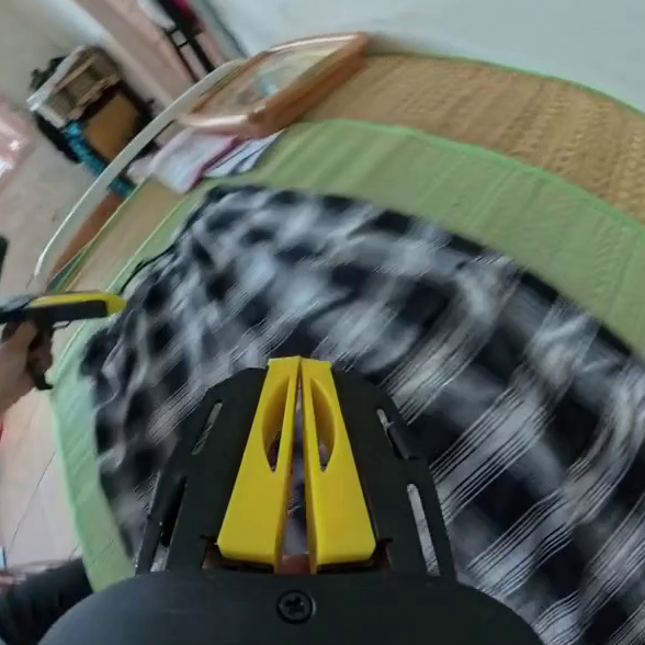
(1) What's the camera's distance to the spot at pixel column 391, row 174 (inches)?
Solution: 14.0 inches
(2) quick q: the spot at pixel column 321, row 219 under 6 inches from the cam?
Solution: no
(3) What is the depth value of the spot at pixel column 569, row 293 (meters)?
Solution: 0.217 meters
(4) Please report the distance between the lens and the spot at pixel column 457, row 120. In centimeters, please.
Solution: 36.2 centimeters
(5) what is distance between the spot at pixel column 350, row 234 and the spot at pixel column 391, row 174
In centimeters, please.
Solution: 10.8 centimeters
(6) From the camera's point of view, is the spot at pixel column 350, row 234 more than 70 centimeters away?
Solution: no
